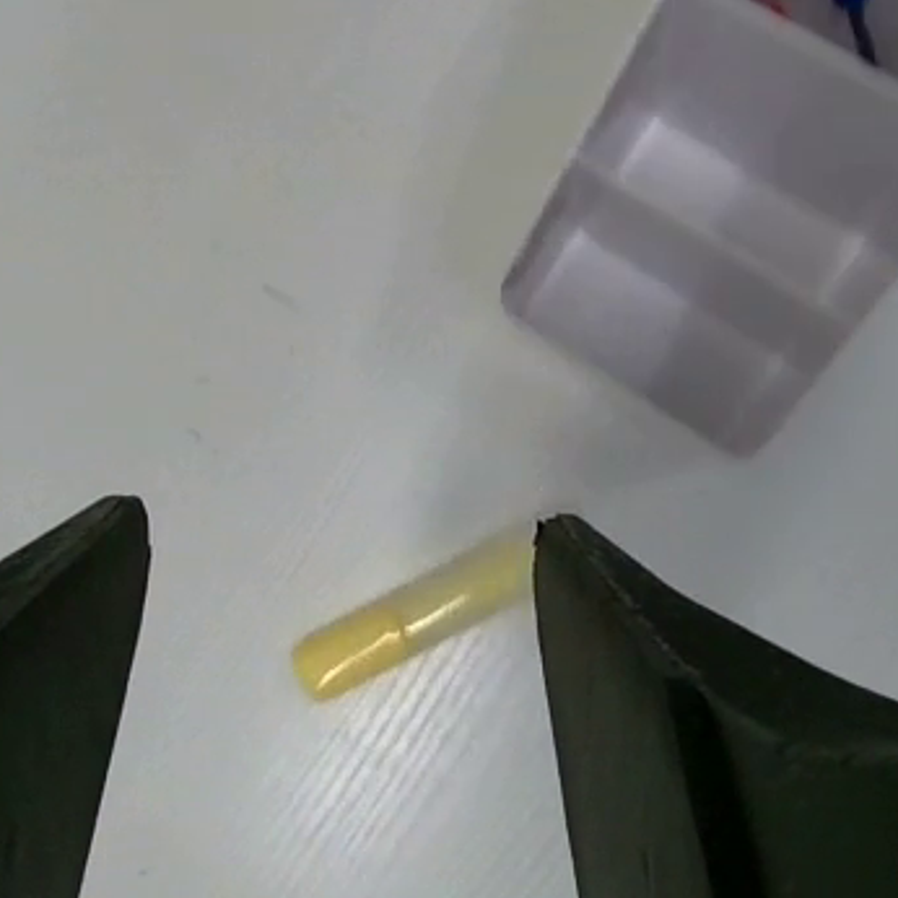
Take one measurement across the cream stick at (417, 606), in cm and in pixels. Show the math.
Real span ≈ 2.4 cm
Edge pixels: (405, 584), (436, 641)
Span in the image = √((436 − 405)² + (641 − 584)²) = 65 px
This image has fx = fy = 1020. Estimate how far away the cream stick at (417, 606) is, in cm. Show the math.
Distance = focal length × real span ÷ span in the image = 1020 × 2.4 ÷ 65 = 37.7 cm
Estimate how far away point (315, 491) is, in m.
0.393
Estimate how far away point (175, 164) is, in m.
0.411
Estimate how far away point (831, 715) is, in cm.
7.5
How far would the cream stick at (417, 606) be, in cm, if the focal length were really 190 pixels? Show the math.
Distance = focal length × real span ÷ span in the image = 190 × 2.4 ÷ 65 = 7.0 cm
